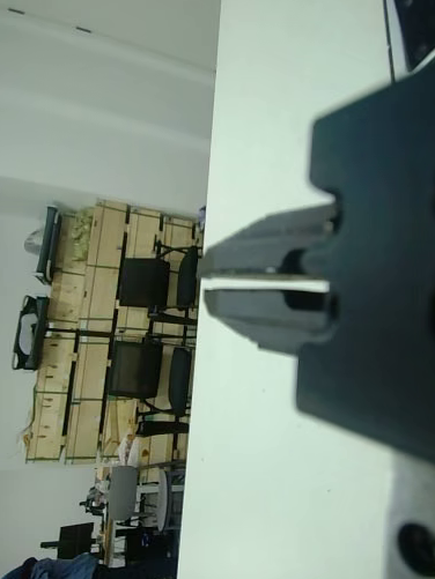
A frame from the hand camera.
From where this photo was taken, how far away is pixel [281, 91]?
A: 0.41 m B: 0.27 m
A
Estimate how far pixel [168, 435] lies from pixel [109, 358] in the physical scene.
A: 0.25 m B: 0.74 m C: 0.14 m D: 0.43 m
B
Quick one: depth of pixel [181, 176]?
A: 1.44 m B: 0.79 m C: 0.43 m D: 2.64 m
D
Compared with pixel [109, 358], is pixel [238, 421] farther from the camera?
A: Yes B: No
B
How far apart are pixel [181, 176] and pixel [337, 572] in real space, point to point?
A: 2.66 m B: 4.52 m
A
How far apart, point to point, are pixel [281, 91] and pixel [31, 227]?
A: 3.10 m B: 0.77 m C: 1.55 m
A
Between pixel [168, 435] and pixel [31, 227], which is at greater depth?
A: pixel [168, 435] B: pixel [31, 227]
B
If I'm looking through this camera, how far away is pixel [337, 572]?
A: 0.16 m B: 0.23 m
B
